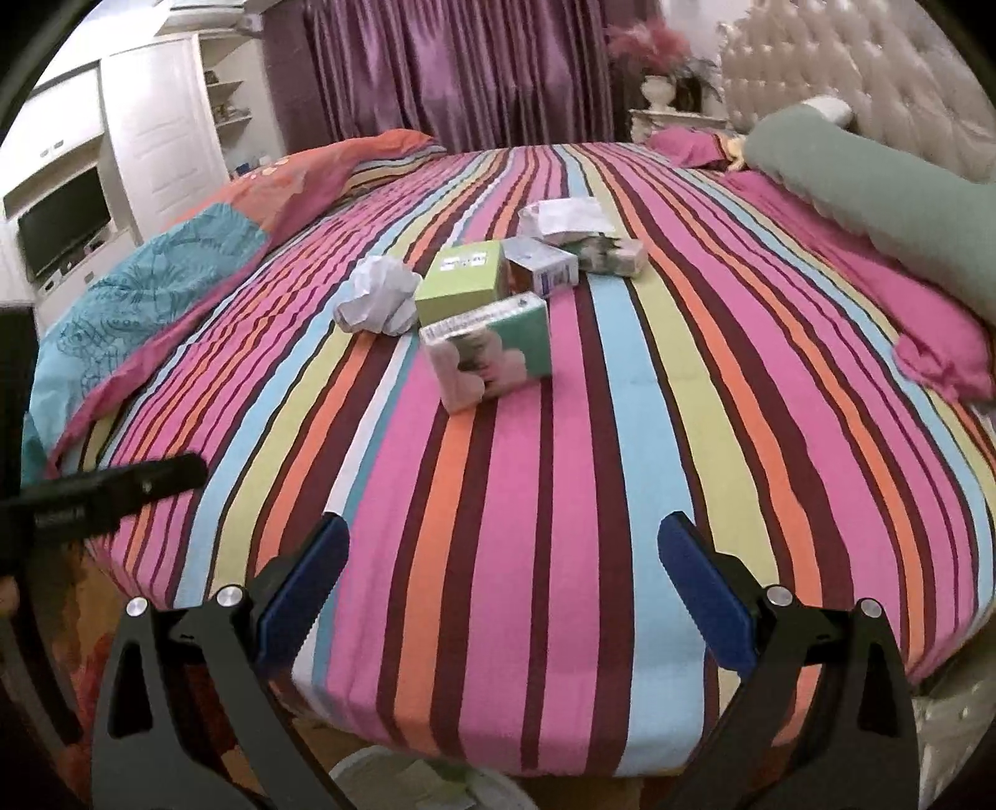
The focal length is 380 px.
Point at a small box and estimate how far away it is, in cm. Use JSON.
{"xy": [482, 352], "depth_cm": 21.2}
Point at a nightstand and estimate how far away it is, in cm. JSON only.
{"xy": [648, 122], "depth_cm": 134.5}
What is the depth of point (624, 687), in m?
0.12
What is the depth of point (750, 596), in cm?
6.5
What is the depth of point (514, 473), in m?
0.20
